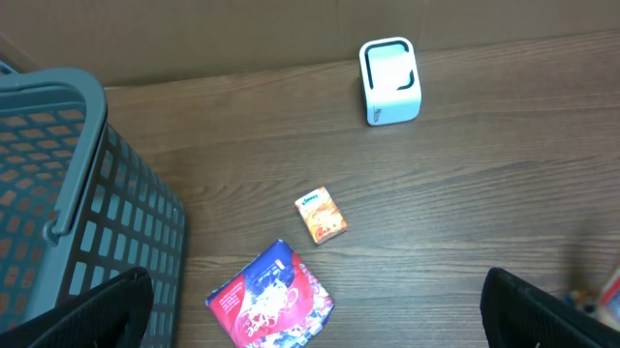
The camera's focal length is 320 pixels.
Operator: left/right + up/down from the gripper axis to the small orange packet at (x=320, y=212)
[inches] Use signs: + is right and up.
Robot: [0.5, -7.4]
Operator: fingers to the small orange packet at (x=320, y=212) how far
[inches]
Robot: 15.0
